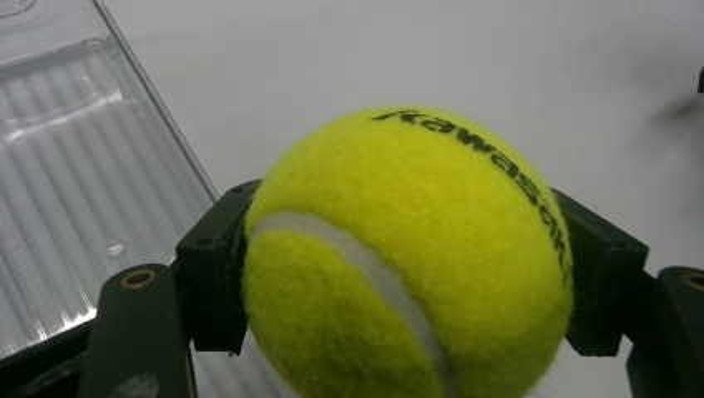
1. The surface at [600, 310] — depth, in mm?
73
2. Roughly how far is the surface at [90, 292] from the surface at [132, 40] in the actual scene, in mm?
153
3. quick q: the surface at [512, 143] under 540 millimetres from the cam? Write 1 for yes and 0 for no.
1
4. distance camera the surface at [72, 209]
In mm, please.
183
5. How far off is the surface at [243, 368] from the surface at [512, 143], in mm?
227
